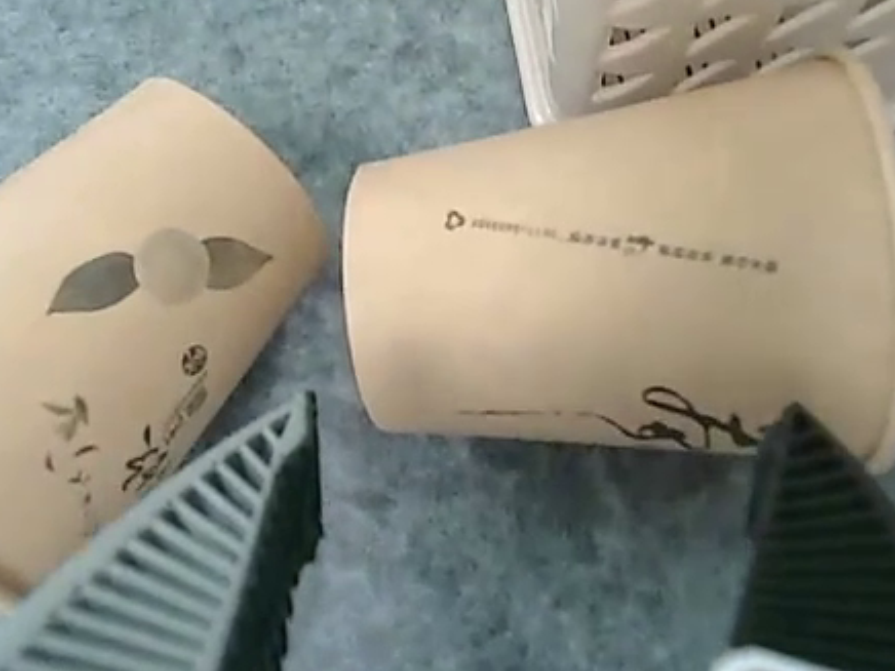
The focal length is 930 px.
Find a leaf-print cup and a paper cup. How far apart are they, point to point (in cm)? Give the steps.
Leaf-print cup: pixel (62, 337), depth ≈ 14.1 cm
Paper cup: pixel (659, 271), depth ≈ 13.4 cm
Gap across the image ≈ 8.9 cm
Depth gap = 14.1 - 13.4 = 0.7 cm
Straight-line distance = √(gap across the image² + depth gap²) = √(8.9² + 0.7²) = 8.9 cm
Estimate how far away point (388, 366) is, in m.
0.146
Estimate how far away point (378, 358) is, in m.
0.146
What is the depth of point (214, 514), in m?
0.101
